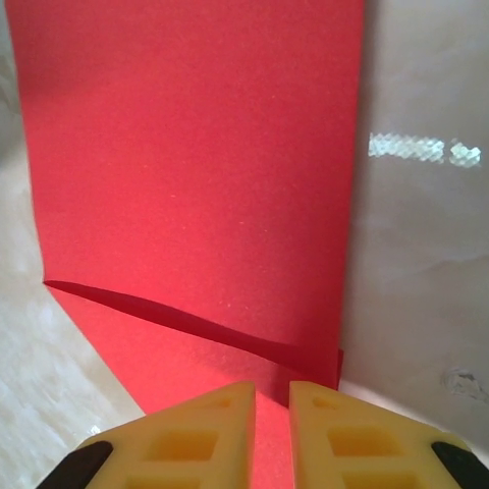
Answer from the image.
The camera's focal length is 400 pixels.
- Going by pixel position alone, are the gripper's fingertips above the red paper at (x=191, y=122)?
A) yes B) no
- B
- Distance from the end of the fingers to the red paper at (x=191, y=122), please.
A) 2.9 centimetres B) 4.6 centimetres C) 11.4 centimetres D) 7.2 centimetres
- D
